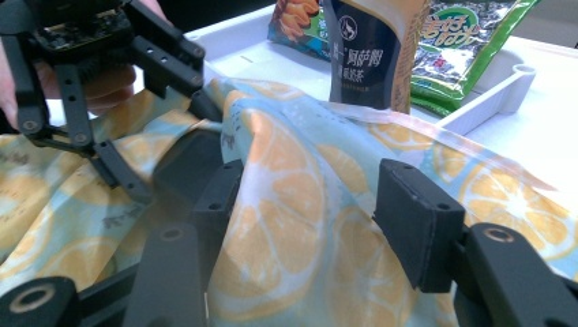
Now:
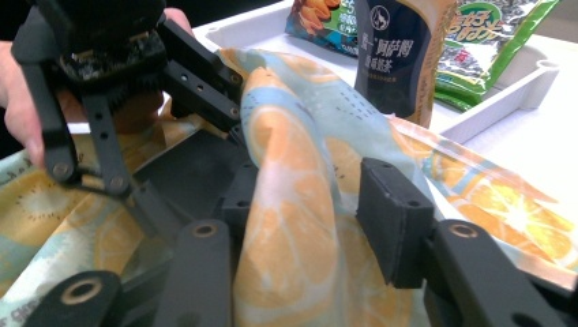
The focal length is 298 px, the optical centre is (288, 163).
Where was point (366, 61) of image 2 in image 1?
[338, 71]
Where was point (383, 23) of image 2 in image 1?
[352, 33]
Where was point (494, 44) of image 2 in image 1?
[471, 49]
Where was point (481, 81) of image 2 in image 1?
[459, 86]
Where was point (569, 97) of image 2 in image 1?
[546, 100]
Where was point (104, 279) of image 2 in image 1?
on the gripper
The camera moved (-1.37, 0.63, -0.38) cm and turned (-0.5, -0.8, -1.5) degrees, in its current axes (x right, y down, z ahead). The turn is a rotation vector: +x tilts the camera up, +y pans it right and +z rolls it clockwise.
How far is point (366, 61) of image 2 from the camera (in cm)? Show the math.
In image 1: (338, 71)
Lens distortion: small
Corrected for the turn = (338, 71) rotated by (0.5, 0.8, 1.5) degrees = (345, 69)
Parallax in x = 345 − 366 = -21 px
Pixels from centre = 345 − 288 = 57 px
Depth = (focal length × move right − pixels from centre × move ahead) ÷ parallax = (298 × (-1.37) − 57 × (-0.38)) ÷ (-21) = (-408.26 − (-21.66)) ÷ (-21) = -386.6 ÷ (-21) = 18.4 cm
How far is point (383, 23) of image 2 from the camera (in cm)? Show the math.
In image 1: (352, 33)
Lens distortion: small
Corrected for the turn = (352, 33) rotated by (0.5, 0.8, 1.5) degrees = (360, 31)
Parallax in x = 360 − 383 = -23 px
Pixels from centre = 360 − 288 = 72 px
Depth = (focal length × move right − pixels from centre × move ahead) ÷ parallax = (298 × (-1.37) − 72 × (-0.38)) ÷ (-23) = (-408.26 − (-27.36)) ÷ (-23) = -380.9 ÷ (-23) = 16.6 cm
